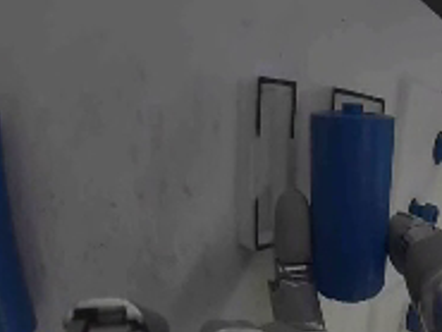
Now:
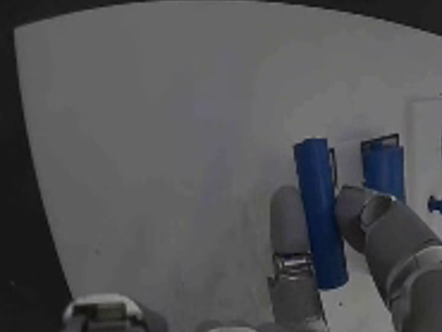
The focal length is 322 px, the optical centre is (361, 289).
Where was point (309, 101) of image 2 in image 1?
[279, 21]
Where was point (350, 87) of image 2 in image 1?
[336, 28]
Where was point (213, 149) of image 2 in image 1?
[134, 29]
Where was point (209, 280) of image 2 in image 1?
[94, 203]
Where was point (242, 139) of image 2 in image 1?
[177, 31]
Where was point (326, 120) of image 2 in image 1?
[297, 53]
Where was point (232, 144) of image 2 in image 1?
[162, 32]
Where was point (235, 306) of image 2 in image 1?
[127, 252]
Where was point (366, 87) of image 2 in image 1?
[357, 38]
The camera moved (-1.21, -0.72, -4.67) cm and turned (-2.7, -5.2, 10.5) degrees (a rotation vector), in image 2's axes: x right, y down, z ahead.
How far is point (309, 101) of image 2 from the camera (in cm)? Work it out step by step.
In image 1: (279, 21)
Lens distortion: too large to triangulate
Depth ≈ 15.9 cm
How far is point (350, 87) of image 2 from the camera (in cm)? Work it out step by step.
In image 1: (336, 28)
Lens distortion: too large to triangulate
Depth ≈ 18.1 cm
